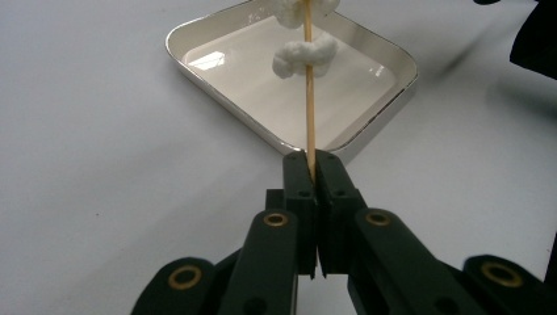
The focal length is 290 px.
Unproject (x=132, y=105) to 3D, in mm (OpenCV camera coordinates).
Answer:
(-94, -33, 181)

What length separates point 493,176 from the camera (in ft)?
0.62

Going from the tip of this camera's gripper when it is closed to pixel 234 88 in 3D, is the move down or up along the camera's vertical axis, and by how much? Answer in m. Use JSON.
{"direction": "up", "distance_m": 0.056}

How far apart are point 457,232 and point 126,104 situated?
0.697 feet

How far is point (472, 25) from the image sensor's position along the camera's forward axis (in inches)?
12.63

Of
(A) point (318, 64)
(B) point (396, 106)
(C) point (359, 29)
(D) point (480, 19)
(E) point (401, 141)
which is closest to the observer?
(A) point (318, 64)

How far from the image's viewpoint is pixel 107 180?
0.15m

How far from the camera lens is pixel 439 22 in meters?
0.32

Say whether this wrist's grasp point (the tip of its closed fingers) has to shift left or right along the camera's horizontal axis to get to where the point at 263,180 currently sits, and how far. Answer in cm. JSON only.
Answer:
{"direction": "left", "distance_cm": 1.8}

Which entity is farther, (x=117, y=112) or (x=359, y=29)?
(x=359, y=29)

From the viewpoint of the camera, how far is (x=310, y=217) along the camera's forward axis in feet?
0.25

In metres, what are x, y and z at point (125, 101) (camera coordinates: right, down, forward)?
(-0.098, -0.036, 0.182)

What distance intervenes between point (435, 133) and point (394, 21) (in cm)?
16.1

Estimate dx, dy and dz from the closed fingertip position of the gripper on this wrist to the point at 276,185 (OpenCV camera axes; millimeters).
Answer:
(-11, 8, 47)

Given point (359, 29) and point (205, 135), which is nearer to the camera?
point (205, 135)

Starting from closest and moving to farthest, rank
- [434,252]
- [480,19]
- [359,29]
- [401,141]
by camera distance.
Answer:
[434,252] → [401,141] → [359,29] → [480,19]

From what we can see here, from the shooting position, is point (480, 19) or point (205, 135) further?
point (480, 19)

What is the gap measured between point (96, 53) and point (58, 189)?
0.12 metres

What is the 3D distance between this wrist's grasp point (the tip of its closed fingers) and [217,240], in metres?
0.06

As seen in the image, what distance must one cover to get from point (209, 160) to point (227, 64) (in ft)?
0.29

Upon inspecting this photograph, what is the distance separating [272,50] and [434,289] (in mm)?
219

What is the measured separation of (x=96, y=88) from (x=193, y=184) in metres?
0.10

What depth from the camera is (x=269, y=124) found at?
0.18 m

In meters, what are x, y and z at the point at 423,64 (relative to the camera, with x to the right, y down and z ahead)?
(0.132, -0.085, 0.258)

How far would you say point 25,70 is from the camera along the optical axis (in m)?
0.19

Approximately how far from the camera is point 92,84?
0.613ft

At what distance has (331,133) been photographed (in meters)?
0.19
